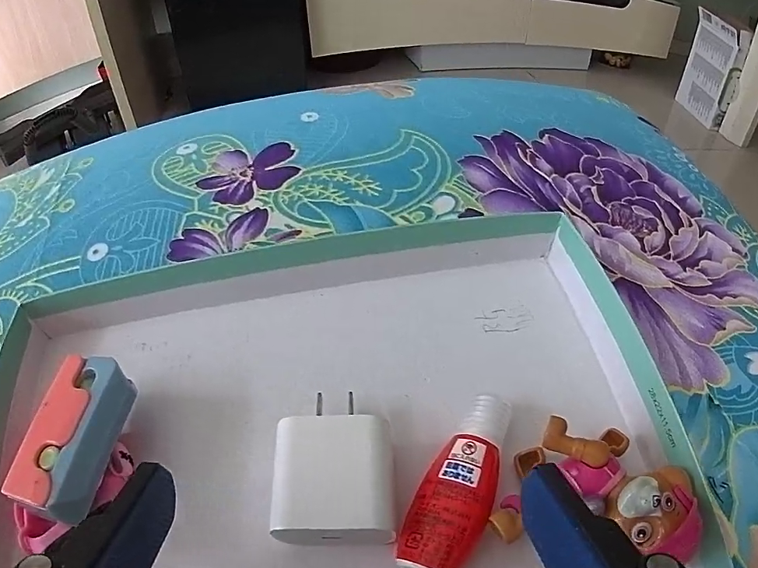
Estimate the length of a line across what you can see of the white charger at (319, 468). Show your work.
Actual size: about 4.0 cm
Edge pixels: (274, 469), (392, 468)
Size in the image = sqrt((392 - 274)^2 + (469 - 468)^2) = 118 px
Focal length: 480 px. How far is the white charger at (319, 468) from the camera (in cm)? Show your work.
Depth = focal length * actual size / size in the image = 480 * 4.0 / 118 = 16.3 cm
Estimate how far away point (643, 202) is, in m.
0.261
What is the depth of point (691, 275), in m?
0.225
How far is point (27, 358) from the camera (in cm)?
21.3
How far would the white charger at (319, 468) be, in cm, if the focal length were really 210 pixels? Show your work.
Depth = focal length * actual size / size in the image = 210 * 4.0 / 118 = 7.1 cm
